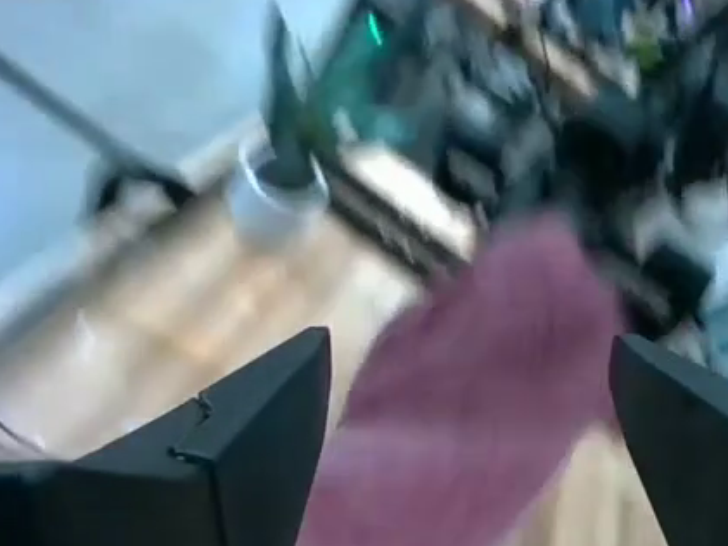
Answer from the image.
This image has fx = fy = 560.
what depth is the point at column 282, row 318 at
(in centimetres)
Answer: Approximately 62.1 centimetres.
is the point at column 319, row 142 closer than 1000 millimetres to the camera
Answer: yep
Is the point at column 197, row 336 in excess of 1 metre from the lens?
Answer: nope
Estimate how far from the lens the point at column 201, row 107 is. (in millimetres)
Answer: It's about 2033 millimetres away.
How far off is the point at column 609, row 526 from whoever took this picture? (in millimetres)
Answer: 648 millimetres or so.
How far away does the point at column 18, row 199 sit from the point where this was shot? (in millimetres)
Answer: About 1523 millimetres.
